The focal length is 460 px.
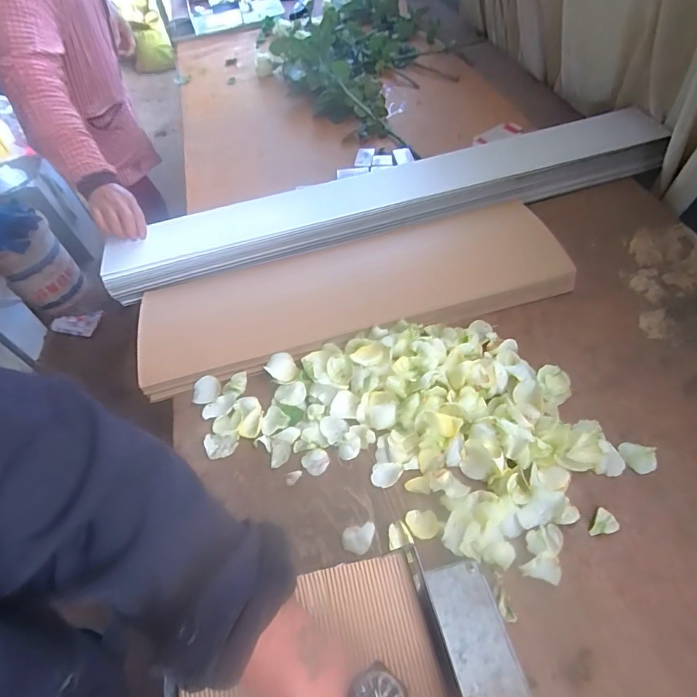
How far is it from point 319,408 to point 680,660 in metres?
0.471

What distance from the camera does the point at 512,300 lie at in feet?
2.358

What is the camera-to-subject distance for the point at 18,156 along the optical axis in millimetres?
1817

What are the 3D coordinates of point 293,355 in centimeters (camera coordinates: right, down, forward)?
(-8.5, 1.1, 70.0)

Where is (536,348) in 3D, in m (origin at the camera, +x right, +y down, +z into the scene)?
(0.282, -0.001, 0.684)

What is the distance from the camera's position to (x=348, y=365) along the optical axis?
668mm

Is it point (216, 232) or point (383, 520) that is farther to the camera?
point (216, 232)

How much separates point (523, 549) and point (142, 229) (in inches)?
31.09

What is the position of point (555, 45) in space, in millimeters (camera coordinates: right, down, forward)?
(504, -736, 1107)

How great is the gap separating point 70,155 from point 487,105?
93.0 centimetres

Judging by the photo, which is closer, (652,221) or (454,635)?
(454,635)

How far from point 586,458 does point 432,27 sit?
1.335 meters

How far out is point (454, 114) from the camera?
3.692 ft

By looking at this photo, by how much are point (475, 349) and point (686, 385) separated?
0.278 meters

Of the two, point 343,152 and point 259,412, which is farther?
point 343,152

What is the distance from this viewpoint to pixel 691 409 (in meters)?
0.589

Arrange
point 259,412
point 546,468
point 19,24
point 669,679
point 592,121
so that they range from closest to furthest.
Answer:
point 669,679
point 546,468
point 259,412
point 19,24
point 592,121

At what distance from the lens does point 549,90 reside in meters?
1.129

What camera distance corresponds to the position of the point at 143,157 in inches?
53.24

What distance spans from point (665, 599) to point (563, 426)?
0.202 metres

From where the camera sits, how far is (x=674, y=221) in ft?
2.665

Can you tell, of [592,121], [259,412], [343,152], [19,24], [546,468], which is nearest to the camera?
[546,468]

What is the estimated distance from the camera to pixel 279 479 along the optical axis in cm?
60.3
